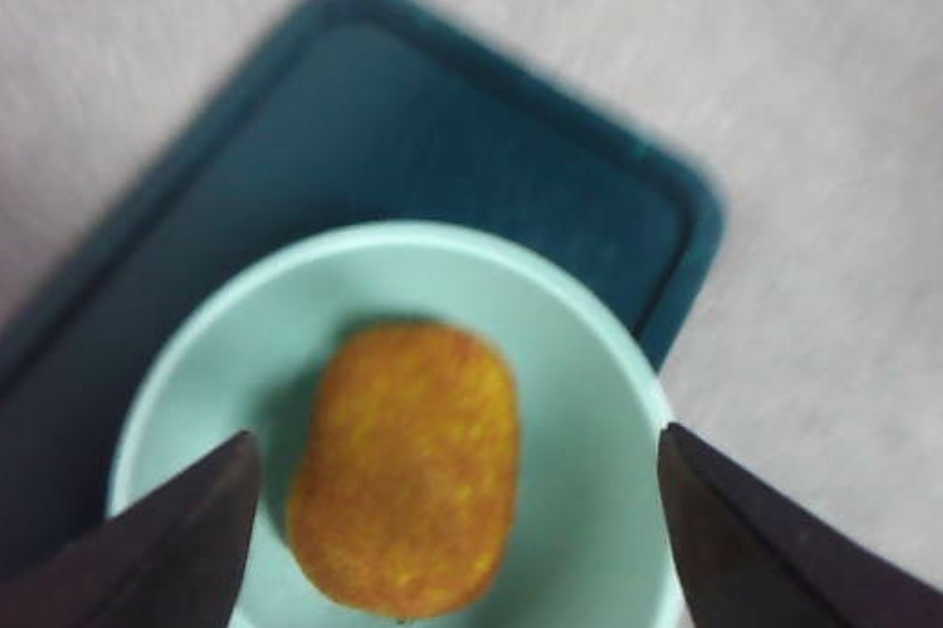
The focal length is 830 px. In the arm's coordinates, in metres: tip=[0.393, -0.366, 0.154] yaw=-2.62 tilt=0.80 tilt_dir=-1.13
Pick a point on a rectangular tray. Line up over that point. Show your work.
Rectangular tray: at (376, 121)
Spot straight below the gripper: (441, 516)
Error right in the image ≈ -0.020 m
Error up in the image ≈ 0.132 m
Image right, in the arm's axes = (cos(yaw), sin(yaw)) = (cos(-2.62), sin(-2.62)) = (-0.867, -0.498)
Image up, in the arm's axes = (-sin(yaw), cos(yaw)) = (0.498, -0.867)
Move = error right × image right + error up × image up = -0.020 × (-0.867, -0.498) + 0.132 × (0.498, -0.867) = (0.083, -0.104) m
New position = tip + move = (0.393, -0.366) + (0.083, -0.104) = (0.476, -0.470) m
Distance to move = √(0.083² + (-0.104)²) = 0.133 m
Lined up before the move (within 0.02 m)? 0.133 ≥ 0.02, so no
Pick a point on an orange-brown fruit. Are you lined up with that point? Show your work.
Orange-brown fruit: at (407, 469)
Spot straight below the gripper: (441, 516)
Error right in the image ≈ -0.008 m
Error up in the image ≈ 0.010 m
Image right, in the arm's axes = (cos(yaw), sin(yaw)) = (cos(-2.62), sin(-2.62)) = (-0.867, -0.498)
Image up, in the arm's axes = (-sin(yaw), cos(yaw)) = (0.498, -0.867)
Move = error right × image right + error up × image up = -0.008 × (-0.867, -0.498) + 0.010 × (0.498, -0.867) = (0.012, -0.005) m
New position = tip + move = (0.393, -0.366) + (0.012, -0.005) = (0.405, -0.371) m
Distance to move = √(0.012² + (-0.005)²) = 0.013 m
Lined up (within 0.02 m)? 0.013 < 0.02, so yes
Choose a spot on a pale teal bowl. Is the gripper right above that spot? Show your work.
Pale teal bowl: at (596, 416)
Spot straight below the gripper: (441, 516)
Error right in the image ≈ 0.040 m
Error up in the image ≈ 0.025 m
Image right, in the arm's axes = (cos(yaw), sin(yaw)) = (cos(-2.62), sin(-2.62)) = (-0.867, -0.498)
Image up, in the arm's axes = (-sin(yaw), cos(yaw)) = (0.498, -0.867)
Move = error right × image right + error up × image up = 0.040 × (-0.867, -0.498) + 0.025 × (0.498, -0.867) = (-0.022, -0.042) m
New position = tip + move = (0.393, -0.366) + (-0.022, -0.042) = (0.371, -0.408) m
Distance to move = √((-0.022)² + (-0.042)²) = 0.047 m
Lined up (within 0.02 m)? 0.047 ≥ 0.02, so no
